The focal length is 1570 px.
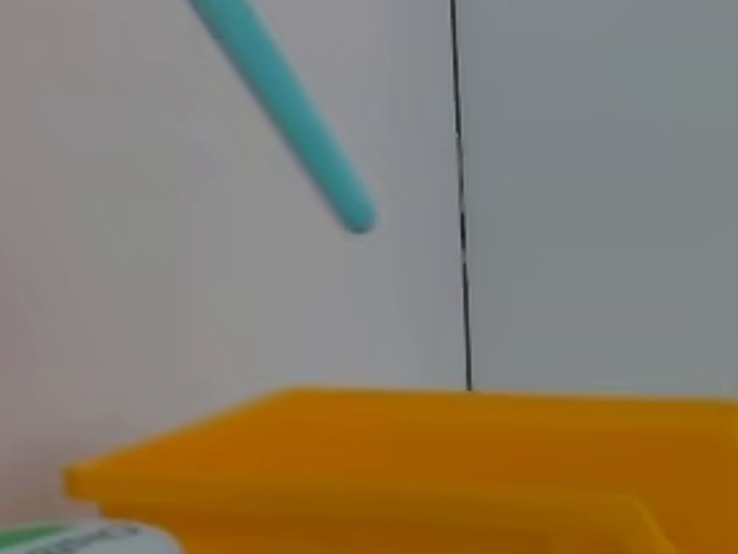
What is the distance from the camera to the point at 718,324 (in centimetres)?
83.9

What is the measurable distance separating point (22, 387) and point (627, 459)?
22.6cm

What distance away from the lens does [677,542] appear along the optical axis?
0.530 m

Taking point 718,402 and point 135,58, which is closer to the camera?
point 718,402

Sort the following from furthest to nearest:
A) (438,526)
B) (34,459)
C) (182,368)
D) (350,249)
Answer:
(350,249) → (182,368) → (34,459) → (438,526)

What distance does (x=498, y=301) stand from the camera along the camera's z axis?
0.905 metres

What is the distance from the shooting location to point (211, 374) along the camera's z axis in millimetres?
698

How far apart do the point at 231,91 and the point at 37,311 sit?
159mm

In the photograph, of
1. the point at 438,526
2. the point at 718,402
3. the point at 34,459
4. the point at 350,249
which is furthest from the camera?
the point at 350,249

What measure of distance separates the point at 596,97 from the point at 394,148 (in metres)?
0.116

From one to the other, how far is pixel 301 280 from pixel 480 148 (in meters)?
0.185

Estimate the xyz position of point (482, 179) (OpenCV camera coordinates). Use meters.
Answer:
(0.065, -0.056, 0.902)

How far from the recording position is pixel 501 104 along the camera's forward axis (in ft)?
2.924

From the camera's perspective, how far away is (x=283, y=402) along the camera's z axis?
1.923 feet

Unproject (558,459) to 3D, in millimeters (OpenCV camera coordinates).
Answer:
(66, 64, 548)

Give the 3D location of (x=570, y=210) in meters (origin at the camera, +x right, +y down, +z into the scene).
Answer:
(0.113, -0.037, 0.876)

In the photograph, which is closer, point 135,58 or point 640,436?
point 640,436

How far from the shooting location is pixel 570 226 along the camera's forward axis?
2.876 ft

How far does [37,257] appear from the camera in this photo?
0.604m

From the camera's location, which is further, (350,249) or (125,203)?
(350,249)

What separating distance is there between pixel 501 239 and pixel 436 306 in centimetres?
5.7

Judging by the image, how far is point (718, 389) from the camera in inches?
33.16

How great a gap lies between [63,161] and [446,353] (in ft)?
1.085
